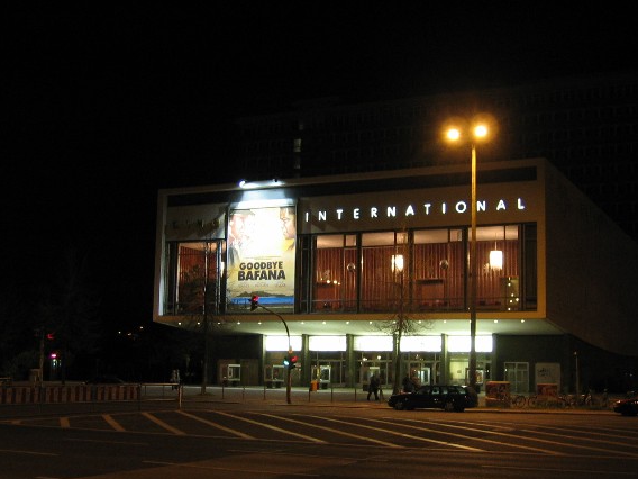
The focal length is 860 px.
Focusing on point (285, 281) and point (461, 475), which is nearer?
point (461, 475)

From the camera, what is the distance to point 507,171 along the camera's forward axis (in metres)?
59.1

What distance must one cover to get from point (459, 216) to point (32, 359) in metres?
37.5

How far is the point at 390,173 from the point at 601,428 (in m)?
36.5

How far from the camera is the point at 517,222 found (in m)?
58.9

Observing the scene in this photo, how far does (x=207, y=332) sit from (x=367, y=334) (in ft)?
51.3

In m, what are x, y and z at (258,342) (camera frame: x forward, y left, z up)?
(73.36, 5.10, -8.75)

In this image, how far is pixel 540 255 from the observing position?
189 ft

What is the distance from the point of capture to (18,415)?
34887 millimetres

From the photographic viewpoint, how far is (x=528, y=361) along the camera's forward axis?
6354cm

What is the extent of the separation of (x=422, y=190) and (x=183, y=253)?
2144 centimetres

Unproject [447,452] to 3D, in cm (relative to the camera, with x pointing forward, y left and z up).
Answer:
(2092, -315, -521)

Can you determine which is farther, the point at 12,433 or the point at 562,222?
the point at 562,222

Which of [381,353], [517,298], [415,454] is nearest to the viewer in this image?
[415,454]

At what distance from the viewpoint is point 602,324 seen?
73.0 m

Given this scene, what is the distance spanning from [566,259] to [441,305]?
31.9ft

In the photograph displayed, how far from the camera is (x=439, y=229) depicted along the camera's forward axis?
6217 centimetres

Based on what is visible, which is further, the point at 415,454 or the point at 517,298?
the point at 517,298

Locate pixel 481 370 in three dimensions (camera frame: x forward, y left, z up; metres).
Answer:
(65.71, -12.46, -10.04)

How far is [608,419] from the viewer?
34.8 metres

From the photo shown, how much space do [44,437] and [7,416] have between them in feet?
35.0

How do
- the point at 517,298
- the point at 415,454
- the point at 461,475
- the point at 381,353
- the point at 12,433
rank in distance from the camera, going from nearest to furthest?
the point at 461,475, the point at 415,454, the point at 12,433, the point at 517,298, the point at 381,353

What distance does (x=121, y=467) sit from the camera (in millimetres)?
17817
